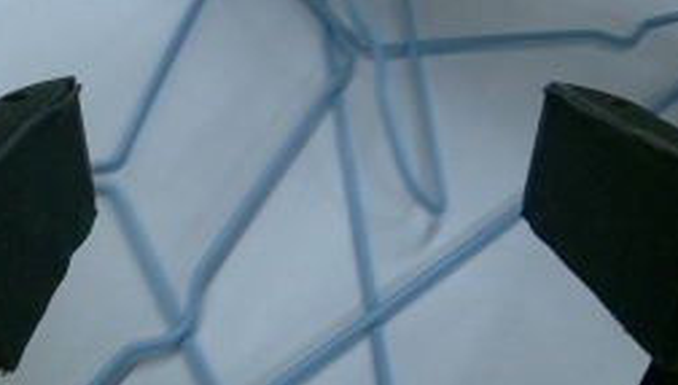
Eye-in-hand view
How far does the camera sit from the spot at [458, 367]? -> It's about 23.4 centimetres away.
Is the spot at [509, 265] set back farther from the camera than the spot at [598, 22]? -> No
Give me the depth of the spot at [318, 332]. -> 22.7 centimetres or so.
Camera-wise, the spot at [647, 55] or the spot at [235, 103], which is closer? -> The spot at [235, 103].
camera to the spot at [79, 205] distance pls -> The depth is 9.5 centimetres.
